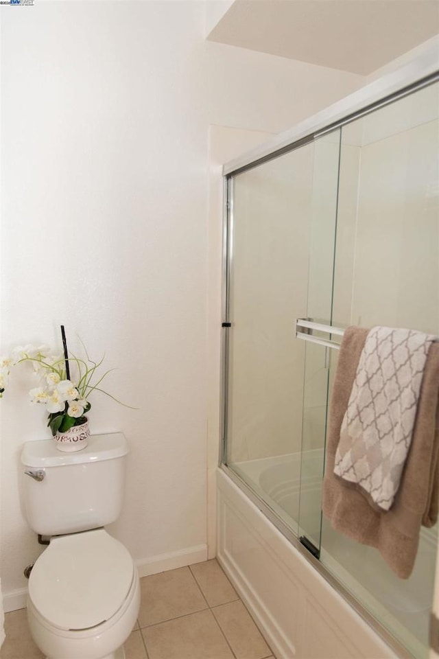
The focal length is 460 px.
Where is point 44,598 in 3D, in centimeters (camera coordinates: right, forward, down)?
(-54, 142, 83)

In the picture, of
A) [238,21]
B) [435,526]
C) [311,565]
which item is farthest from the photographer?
[238,21]

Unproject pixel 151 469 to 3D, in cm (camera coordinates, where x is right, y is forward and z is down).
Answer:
(-31, 208, 63)

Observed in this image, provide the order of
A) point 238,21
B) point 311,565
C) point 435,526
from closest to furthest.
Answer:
point 435,526, point 311,565, point 238,21

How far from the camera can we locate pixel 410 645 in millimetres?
1139

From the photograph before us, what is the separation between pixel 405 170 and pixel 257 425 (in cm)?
122

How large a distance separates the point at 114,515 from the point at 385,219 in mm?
1596

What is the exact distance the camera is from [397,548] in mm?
1030

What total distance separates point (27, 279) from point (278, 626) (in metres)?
1.60

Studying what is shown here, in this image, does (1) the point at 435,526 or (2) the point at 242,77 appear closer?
(1) the point at 435,526

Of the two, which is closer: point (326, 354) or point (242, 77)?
point (326, 354)

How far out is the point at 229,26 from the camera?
1.82 m

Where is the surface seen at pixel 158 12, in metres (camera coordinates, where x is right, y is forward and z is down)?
(-0.24, 1.83, -1.26)

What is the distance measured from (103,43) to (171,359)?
1284 millimetres

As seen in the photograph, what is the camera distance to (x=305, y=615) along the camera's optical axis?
1502 millimetres

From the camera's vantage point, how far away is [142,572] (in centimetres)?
212

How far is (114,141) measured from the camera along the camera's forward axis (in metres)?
1.84

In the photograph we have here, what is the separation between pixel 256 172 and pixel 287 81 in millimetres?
544

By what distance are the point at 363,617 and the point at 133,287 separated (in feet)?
4.59

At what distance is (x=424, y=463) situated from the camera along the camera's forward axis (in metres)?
0.98

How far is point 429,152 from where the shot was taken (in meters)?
1.61

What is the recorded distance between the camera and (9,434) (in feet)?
5.92
